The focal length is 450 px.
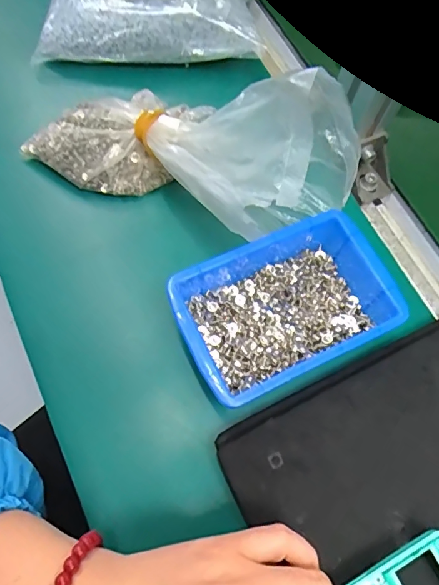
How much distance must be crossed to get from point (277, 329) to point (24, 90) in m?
0.65

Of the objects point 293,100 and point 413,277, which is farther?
point 413,277

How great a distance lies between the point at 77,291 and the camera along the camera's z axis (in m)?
0.37

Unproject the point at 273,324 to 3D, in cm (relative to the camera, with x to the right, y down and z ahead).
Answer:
(4.2, 2.5, 34.5)

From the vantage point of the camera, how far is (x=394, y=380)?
0.31m

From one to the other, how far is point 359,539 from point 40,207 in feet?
1.11

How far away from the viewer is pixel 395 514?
11.16 inches

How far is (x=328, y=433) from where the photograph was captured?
297 millimetres

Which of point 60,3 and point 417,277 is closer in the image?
point 417,277

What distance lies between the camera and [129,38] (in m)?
0.41

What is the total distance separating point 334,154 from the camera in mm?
322

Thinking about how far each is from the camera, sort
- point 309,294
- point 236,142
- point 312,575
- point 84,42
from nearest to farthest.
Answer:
point 312,575
point 236,142
point 309,294
point 84,42

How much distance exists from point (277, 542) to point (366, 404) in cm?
11.9

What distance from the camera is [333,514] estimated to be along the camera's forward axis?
0.920ft

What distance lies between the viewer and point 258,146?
12.06 inches

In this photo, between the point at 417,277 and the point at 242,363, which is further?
the point at 417,277

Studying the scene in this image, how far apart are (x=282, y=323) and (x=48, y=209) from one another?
0.706 ft

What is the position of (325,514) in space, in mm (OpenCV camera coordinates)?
(66, 138, 280)

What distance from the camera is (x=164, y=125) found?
0.36 metres

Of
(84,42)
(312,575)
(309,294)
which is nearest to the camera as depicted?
(312,575)

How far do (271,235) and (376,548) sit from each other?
0.21 m

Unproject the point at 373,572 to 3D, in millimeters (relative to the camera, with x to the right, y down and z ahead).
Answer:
(87, 158, 254)

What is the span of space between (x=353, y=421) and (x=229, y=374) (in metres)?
0.09
